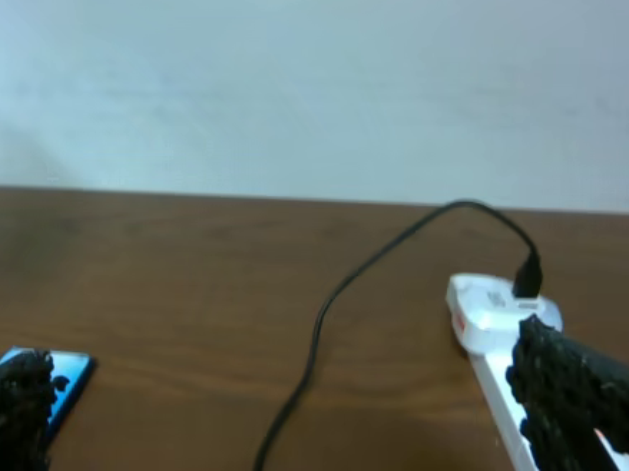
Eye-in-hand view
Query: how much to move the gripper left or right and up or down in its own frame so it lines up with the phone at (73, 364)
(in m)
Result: left: 0.144 and down: 0.179
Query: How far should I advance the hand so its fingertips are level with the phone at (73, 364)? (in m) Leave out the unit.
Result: 0.197
